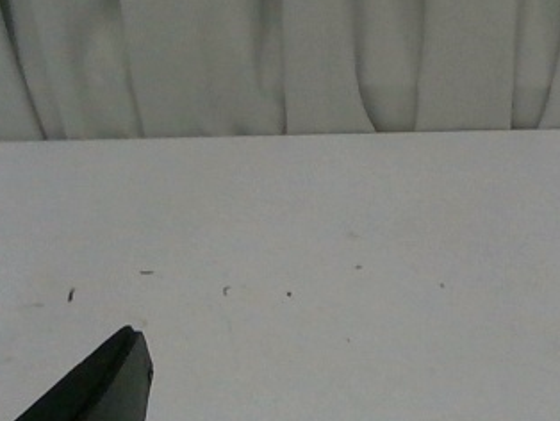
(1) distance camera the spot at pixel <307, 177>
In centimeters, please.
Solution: 64.8
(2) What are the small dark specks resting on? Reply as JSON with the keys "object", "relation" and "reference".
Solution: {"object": "small dark specks", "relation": "on", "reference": "pale flat surface"}
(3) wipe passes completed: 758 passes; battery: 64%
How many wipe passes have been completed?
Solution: 758 passes
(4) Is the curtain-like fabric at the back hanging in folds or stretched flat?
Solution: It is hanging in loose vertical folds.
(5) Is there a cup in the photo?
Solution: No, there is no cup in the photo.
